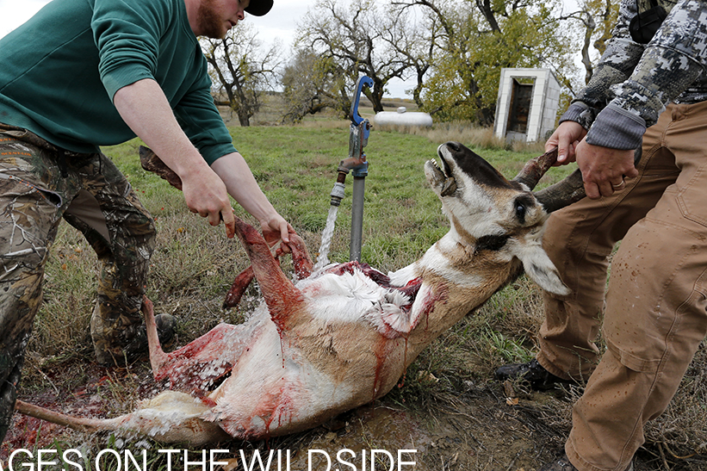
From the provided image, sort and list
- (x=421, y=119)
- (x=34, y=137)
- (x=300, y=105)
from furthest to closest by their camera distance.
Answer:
(x=300, y=105) → (x=421, y=119) → (x=34, y=137)

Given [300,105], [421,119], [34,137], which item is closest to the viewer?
[34,137]

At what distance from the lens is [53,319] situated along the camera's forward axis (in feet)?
9.67

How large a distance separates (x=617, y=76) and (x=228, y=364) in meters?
2.52

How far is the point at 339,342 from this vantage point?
219 cm

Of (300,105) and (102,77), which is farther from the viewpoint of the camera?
(300,105)

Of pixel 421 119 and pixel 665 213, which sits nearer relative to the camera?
pixel 665 213

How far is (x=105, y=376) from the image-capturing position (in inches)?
110

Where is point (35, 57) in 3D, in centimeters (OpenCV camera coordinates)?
(-148, -83, 199)

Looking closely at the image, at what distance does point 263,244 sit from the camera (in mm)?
2201

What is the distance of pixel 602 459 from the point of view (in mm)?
1985

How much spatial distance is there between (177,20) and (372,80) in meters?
1.34

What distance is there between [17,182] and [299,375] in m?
1.52

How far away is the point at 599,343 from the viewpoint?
3053 mm

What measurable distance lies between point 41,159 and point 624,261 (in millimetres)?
2521

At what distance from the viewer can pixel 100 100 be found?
7.18 feet

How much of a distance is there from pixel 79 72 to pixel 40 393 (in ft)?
6.14

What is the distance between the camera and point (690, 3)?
1633 millimetres

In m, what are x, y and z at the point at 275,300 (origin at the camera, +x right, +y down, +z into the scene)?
(-0.38, 0.31, 2.18)

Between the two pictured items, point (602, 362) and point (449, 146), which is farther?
point (449, 146)

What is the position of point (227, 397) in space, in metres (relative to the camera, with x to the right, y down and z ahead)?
(-0.62, 0.79, 2.22)

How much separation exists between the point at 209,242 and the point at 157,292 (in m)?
0.92

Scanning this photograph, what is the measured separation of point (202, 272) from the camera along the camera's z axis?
3.87m
